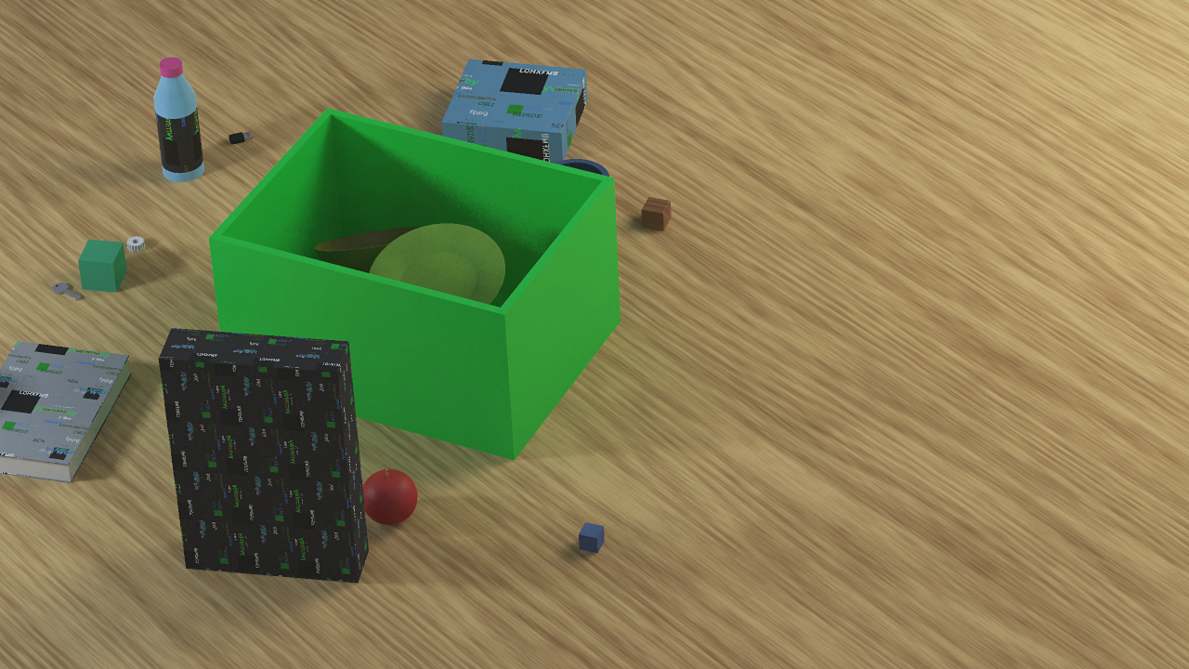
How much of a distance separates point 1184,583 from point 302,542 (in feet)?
3.340

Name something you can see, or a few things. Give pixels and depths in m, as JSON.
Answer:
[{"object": "gear", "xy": [136, 244], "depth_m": 5.320}, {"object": "bottle", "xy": [177, 124], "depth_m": 5.389}]

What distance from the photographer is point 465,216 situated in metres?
5.167

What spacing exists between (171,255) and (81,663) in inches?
30.85

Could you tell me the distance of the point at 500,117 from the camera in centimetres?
544.9

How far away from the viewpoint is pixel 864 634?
184.36 inches

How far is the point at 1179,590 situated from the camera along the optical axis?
472.1 centimetres

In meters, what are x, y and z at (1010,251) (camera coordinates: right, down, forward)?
(0.530, -0.106, 5.252)

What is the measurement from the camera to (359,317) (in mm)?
4932

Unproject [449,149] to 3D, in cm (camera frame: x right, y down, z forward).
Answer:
(-18.1, -23.0, 511.3)

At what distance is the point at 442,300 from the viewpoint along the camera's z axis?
4854 mm

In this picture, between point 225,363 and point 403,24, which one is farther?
point 403,24

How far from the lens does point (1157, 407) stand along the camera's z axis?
498.8 centimetres

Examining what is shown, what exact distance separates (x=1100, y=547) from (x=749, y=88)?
1045mm

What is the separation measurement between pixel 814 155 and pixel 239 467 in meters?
1.080

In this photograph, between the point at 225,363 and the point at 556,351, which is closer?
the point at 225,363

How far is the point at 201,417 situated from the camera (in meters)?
4.673

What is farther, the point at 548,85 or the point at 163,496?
the point at 548,85
